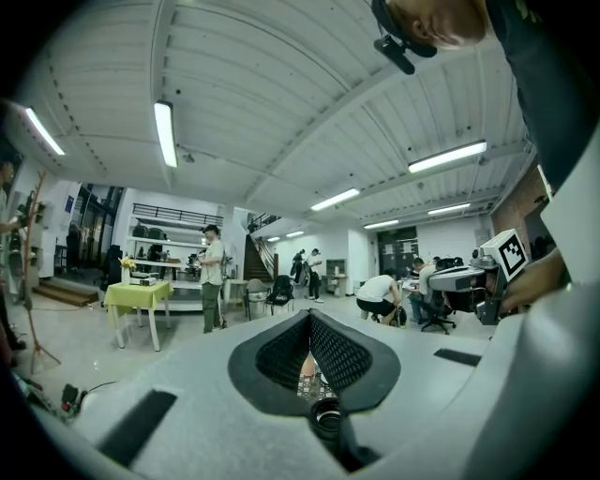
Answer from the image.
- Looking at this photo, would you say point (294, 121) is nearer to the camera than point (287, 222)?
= yes
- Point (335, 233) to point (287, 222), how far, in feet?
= 6.2
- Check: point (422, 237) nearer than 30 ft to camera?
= yes
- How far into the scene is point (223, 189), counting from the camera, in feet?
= 10.4
